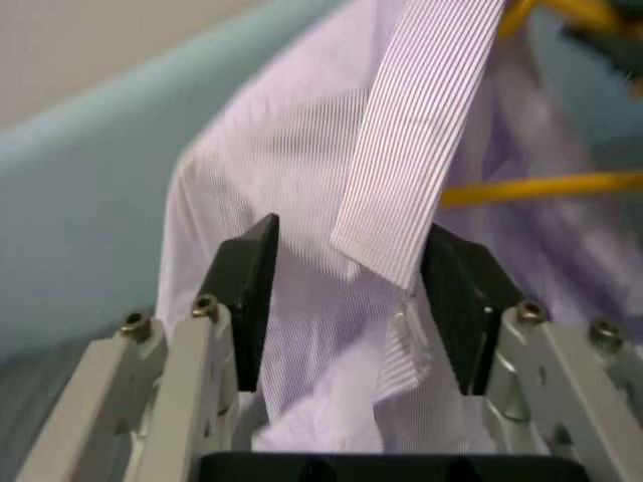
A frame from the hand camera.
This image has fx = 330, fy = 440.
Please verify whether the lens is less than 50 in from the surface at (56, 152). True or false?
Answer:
true
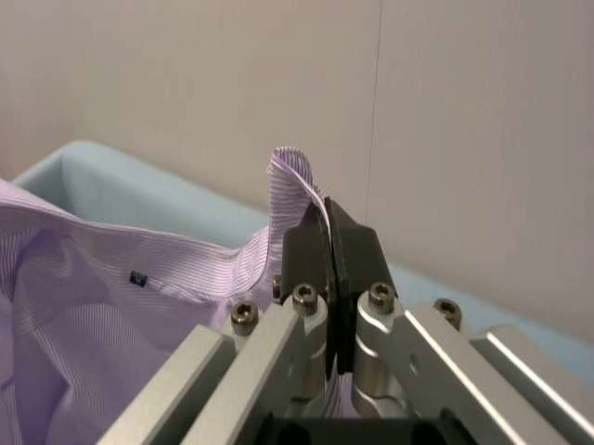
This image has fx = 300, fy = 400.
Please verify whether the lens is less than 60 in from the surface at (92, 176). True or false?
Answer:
true
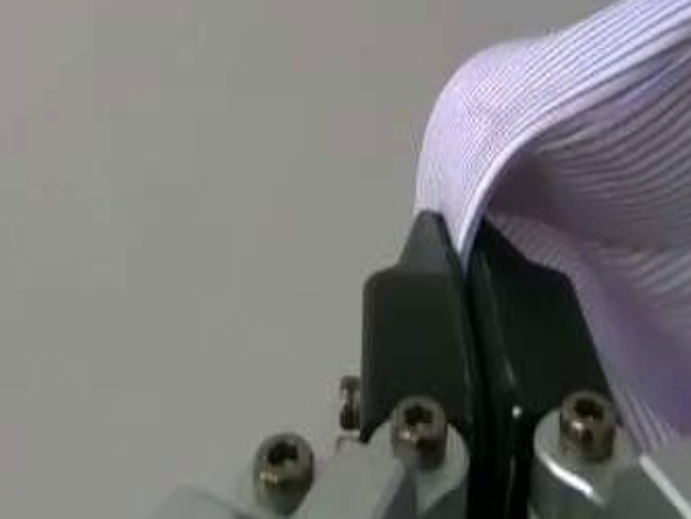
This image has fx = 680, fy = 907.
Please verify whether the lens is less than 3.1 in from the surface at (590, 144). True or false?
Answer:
false
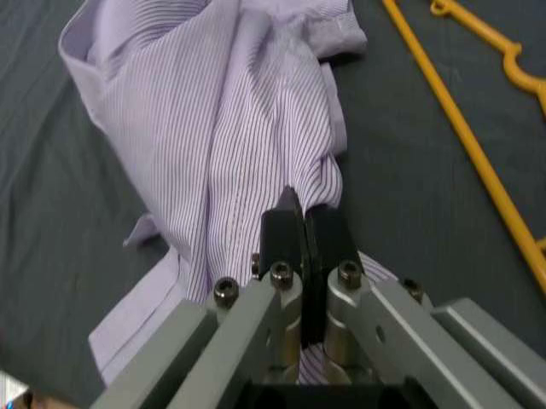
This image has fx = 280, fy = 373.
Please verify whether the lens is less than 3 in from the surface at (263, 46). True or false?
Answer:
false
